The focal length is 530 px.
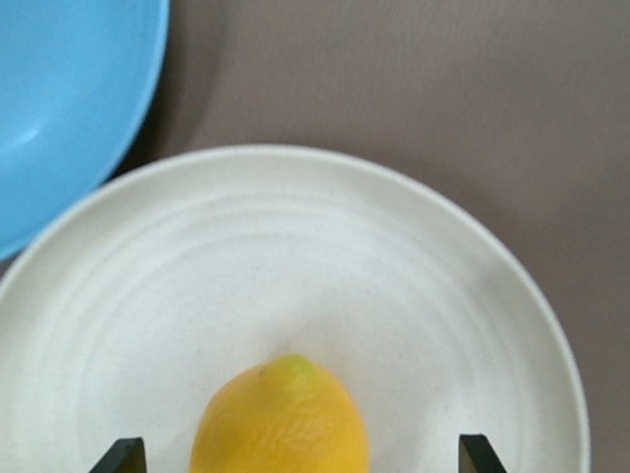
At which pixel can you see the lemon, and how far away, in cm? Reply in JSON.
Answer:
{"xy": [278, 468], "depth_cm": 16.0}

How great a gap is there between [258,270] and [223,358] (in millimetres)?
38

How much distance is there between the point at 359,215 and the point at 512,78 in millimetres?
79

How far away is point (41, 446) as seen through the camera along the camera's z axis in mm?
207

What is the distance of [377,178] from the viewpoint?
0.604 feet

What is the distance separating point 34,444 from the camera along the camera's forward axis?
20.5cm

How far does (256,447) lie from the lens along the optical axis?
6.38 inches

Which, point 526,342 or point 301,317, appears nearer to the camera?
point 526,342

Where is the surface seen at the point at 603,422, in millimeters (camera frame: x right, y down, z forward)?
(118, 76, 208)

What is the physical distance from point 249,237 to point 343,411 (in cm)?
7.1

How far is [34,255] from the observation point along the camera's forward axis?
17.8cm

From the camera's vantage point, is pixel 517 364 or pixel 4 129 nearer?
pixel 517 364

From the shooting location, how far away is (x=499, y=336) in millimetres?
184

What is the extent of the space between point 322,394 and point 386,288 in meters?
0.045

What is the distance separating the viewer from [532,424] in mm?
187

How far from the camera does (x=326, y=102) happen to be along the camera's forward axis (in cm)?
20.4

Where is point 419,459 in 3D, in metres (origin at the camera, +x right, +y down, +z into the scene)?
(0.041, 0.088, 0.204)

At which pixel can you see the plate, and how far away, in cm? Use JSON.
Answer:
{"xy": [307, 250], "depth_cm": 19.8}
